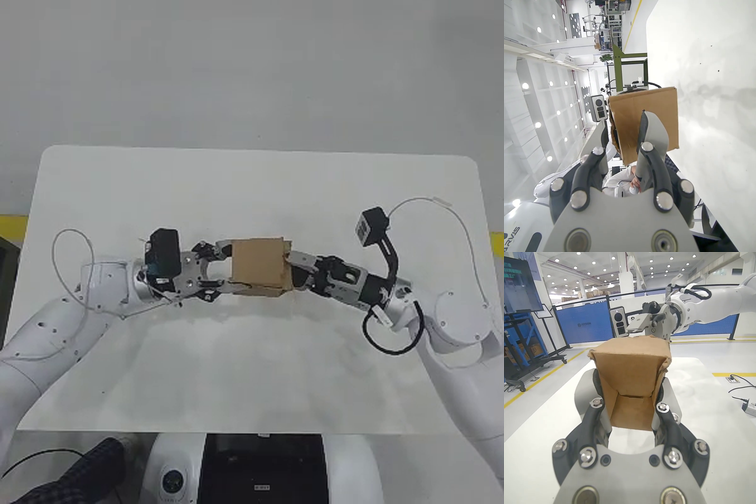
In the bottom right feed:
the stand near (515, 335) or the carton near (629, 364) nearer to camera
The carton
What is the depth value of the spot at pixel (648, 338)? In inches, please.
5.1 inches
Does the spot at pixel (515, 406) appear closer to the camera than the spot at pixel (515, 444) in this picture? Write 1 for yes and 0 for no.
0
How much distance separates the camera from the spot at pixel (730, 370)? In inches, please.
59.3 inches
